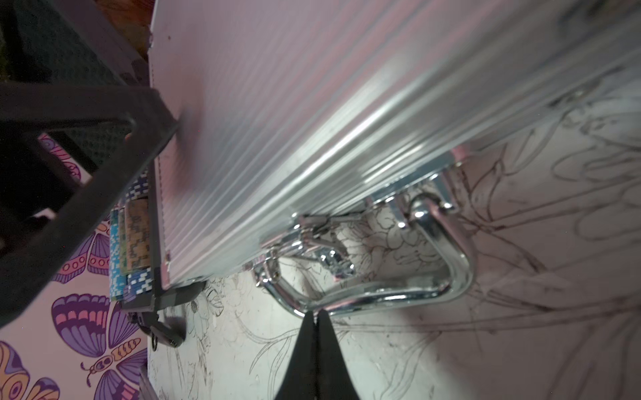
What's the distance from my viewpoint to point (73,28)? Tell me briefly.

About 24.2 centimeters from the camera.

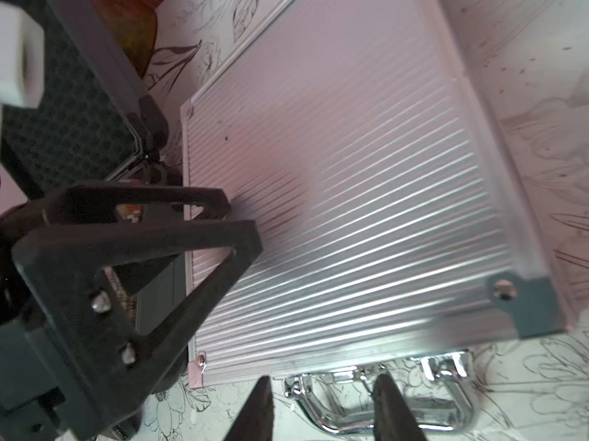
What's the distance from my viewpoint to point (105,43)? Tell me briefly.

About 32.8 centimeters from the camera.

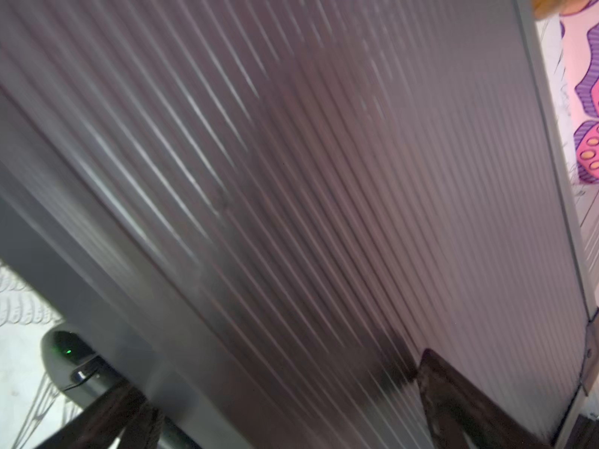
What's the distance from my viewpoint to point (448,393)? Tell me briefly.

About 7.8 centimeters from the camera.

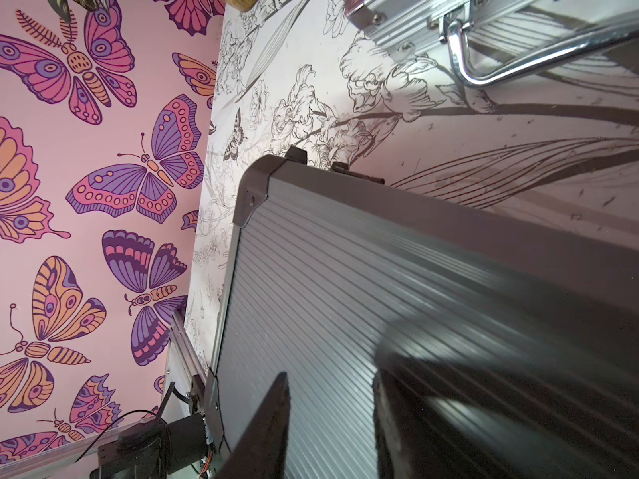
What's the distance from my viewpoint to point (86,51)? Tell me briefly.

About 48.6 centimeters from the camera.

